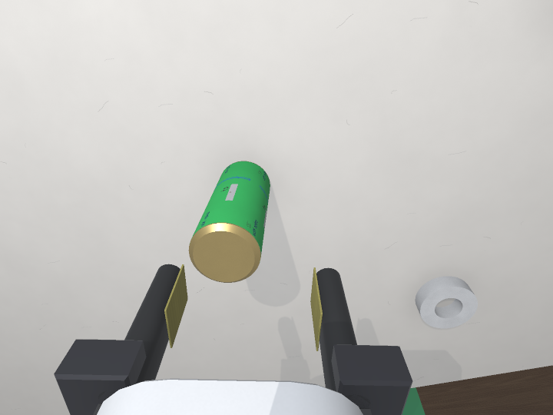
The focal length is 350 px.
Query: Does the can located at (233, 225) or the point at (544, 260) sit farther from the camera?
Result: The point at (544, 260)
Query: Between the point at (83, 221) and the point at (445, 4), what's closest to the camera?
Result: The point at (445, 4)
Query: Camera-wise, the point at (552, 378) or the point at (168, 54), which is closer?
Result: The point at (168, 54)
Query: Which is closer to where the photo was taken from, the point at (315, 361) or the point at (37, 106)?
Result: The point at (37, 106)
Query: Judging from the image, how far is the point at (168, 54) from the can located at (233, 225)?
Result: 18.0 centimetres
